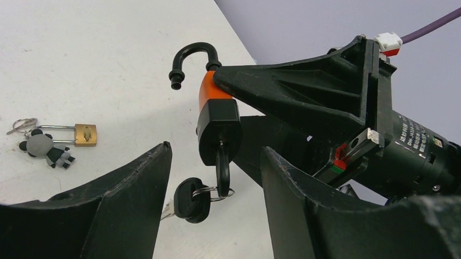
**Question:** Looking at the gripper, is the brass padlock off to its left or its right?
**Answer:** Left

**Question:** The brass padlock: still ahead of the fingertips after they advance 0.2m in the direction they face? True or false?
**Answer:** False

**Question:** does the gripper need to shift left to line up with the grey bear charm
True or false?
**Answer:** True

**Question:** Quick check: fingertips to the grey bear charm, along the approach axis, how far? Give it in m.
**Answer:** 0.081m

